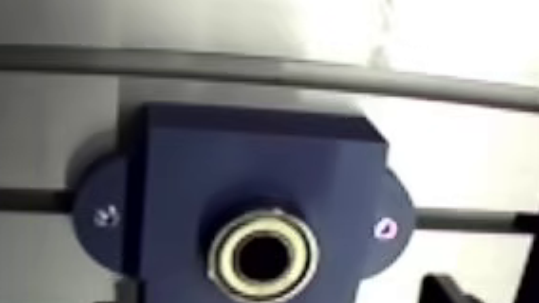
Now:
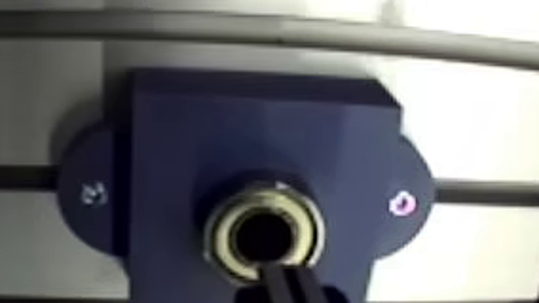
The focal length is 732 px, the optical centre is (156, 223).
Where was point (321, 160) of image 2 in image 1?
[315, 189]
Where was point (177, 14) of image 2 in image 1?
[186, 54]
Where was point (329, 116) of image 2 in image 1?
[322, 149]
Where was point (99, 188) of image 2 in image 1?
[111, 211]
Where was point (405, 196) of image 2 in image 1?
[388, 222]
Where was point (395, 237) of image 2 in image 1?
[379, 260]
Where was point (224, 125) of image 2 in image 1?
[230, 157]
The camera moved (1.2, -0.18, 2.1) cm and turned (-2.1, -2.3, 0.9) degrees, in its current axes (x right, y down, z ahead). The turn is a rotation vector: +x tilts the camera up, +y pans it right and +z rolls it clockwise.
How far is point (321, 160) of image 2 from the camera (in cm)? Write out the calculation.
Match in image 1: (315, 189)
Lens distortion: small
With the camera's turn undone = (315, 189) rotated by (2.1, 2.3, -0.9) degrees = (346, 159)
Shift in x = 346 − 321 = 25 px
Pixels from centre = 346 − 156 = 190 px
Depth = (focal length × move right − pixels from centre × move ahead) / shift = (732 × 1.2 − 190 × 2.1) / 25 = (878.4 − 399) / 25 = 479.4 / 25 = 19.2 cm
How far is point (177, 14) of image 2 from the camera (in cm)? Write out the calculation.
Match in image 1: (186, 54)
Lens distortion: too large to triangulate
Depth by eye ≈ 20.9 cm
